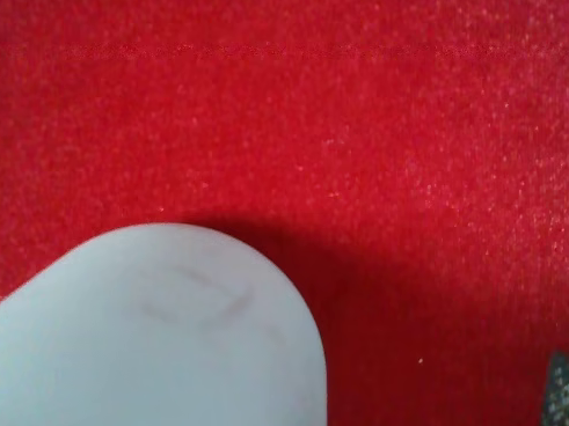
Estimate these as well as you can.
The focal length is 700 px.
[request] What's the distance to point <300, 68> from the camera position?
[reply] 16.2 cm.
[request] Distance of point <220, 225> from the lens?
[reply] 16.8 cm.
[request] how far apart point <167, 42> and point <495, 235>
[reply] 9.0 cm.
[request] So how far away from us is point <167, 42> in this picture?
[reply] 16.0 cm.
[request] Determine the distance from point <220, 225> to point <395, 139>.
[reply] 4.6 cm.
